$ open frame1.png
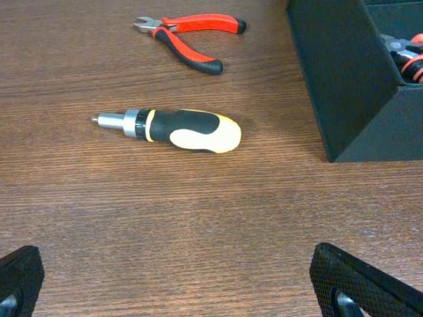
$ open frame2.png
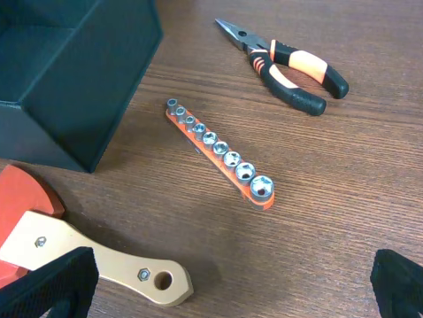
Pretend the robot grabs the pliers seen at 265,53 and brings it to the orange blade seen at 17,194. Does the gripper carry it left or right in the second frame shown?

Left

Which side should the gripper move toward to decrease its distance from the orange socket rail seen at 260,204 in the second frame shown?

Right

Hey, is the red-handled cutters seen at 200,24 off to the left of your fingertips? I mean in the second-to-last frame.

Nope

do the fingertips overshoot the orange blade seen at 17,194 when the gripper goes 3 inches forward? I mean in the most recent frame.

Nope

